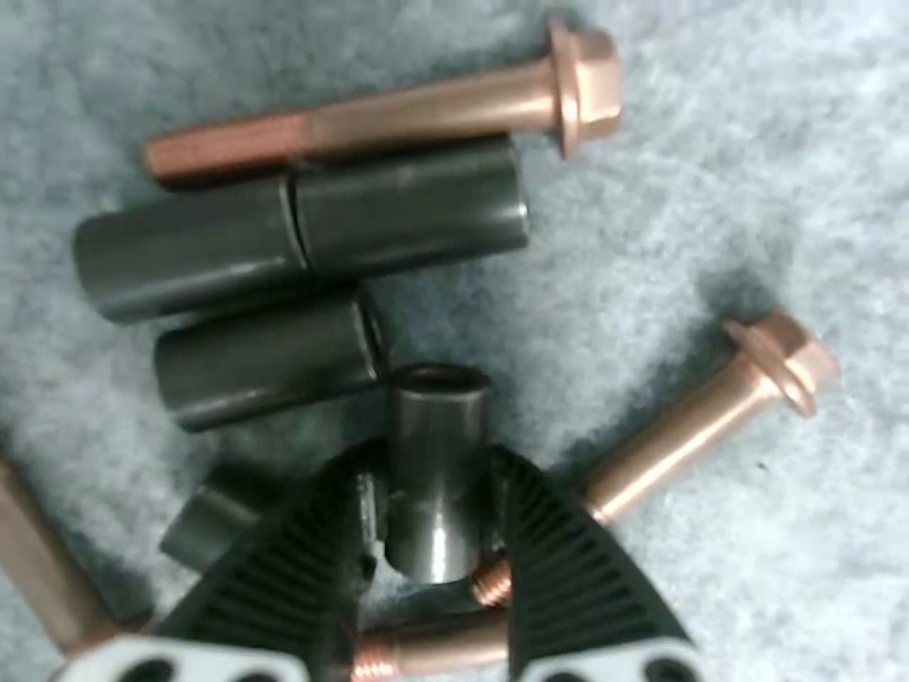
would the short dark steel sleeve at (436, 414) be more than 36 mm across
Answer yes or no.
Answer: no
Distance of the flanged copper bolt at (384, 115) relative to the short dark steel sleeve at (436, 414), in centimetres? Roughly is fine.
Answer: Estimated: 5 cm.
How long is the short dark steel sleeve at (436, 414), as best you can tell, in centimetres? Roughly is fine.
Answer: Maybe 4 cm.
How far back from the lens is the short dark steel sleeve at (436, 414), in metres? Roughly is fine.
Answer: The camera is 0.10 m from the short dark steel sleeve at (436, 414).
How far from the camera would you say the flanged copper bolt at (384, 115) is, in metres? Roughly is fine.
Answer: It's 0.09 m away.
